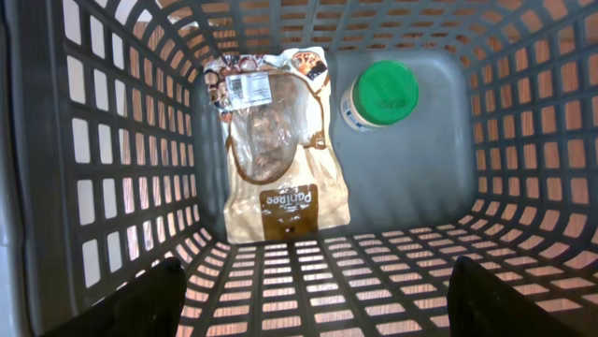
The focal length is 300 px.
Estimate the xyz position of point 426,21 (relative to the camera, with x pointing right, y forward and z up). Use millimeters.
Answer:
(137, 326, 160)

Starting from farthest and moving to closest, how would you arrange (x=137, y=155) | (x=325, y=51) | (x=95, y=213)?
(x=325, y=51) → (x=137, y=155) → (x=95, y=213)

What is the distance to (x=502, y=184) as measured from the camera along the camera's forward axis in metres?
0.355

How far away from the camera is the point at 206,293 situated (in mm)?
252

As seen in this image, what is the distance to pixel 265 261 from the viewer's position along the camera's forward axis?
319mm

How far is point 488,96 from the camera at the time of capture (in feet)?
1.196

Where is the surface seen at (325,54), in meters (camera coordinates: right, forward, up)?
(0.032, 0.377, 0.142)

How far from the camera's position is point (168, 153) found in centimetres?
29.4

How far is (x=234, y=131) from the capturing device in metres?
0.367

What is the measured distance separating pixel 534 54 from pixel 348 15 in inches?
7.49

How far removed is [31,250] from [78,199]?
3.5 centimetres

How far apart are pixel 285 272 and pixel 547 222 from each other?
0.859 ft

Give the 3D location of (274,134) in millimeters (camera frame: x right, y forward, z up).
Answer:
(-31, 363, 42)

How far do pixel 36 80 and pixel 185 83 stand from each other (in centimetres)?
20.4

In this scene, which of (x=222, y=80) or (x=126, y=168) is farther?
(x=222, y=80)

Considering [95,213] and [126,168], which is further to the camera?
[126,168]

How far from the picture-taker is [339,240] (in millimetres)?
364

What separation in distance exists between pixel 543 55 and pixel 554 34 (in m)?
0.020

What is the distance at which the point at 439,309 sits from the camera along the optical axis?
0.205 metres

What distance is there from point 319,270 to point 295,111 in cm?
18.4

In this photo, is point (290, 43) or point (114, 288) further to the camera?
point (290, 43)

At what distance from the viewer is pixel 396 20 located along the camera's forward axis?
0.318 m

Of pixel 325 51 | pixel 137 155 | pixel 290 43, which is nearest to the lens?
pixel 137 155
